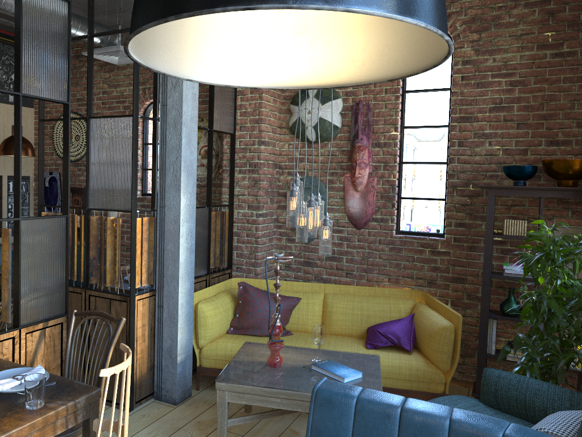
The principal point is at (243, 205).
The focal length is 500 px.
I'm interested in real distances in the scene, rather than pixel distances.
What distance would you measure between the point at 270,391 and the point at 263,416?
32cm

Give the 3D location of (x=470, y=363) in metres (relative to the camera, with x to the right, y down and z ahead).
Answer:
(1.86, 1.29, 4.10)

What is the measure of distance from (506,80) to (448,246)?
54.4 inches

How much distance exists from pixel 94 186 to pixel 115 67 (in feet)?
8.72

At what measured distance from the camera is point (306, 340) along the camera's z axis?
4040 millimetres

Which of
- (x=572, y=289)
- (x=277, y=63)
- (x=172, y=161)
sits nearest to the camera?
(x=277, y=63)

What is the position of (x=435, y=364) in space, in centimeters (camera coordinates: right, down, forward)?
(137, 113, 358)

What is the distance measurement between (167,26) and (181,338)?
120 inches

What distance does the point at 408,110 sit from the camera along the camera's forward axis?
4.40m

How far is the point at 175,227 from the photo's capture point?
11.9ft

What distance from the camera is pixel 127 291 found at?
4.17m

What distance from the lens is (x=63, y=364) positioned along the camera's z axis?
300cm

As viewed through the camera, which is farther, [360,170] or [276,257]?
[360,170]

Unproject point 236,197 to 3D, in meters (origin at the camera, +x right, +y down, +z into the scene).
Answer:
(-0.07, -0.07, 4.69)

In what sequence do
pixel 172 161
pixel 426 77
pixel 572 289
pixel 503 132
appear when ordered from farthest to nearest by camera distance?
pixel 426 77 > pixel 503 132 > pixel 172 161 > pixel 572 289

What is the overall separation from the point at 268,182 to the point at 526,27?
2411 mm

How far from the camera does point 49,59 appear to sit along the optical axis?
282 centimetres

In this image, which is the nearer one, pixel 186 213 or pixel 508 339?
pixel 186 213

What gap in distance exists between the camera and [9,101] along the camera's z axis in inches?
245

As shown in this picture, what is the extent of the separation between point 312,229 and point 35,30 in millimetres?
1918

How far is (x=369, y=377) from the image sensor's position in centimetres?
298

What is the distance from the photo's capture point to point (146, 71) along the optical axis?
221 inches

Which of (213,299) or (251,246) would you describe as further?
(251,246)
